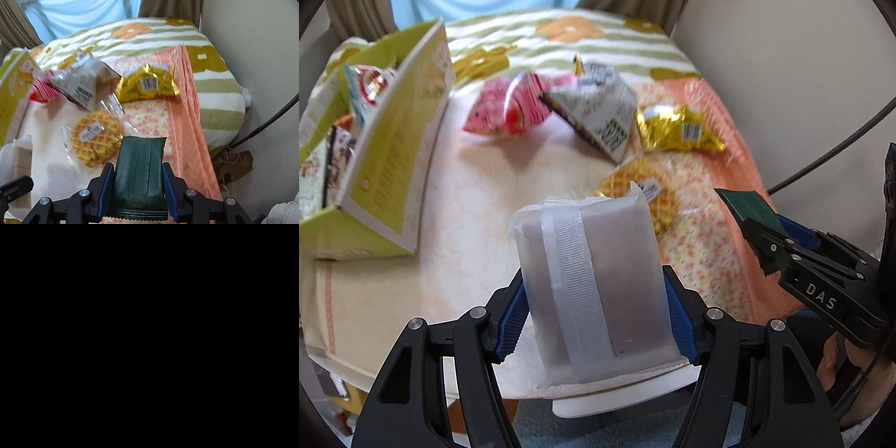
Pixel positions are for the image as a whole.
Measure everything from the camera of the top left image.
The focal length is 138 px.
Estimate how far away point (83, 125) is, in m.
0.21
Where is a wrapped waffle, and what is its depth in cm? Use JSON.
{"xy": [96, 140], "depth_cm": 19.5}
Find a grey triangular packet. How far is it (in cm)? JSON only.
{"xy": [82, 84], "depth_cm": 21.2}
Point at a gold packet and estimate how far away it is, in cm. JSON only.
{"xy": [147, 84], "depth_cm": 22.9}
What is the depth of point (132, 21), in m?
0.81
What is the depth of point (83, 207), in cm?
6.3
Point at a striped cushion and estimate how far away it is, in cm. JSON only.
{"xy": [213, 82], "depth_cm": 43.8}
